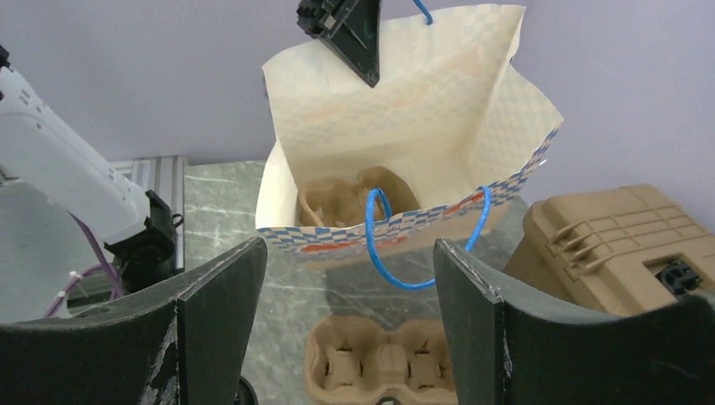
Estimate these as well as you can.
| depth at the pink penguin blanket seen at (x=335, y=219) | Can't see any pink penguin blanket. |
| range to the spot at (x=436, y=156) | 0.542 metres. |
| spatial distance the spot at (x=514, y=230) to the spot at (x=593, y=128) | 0.242 metres. |
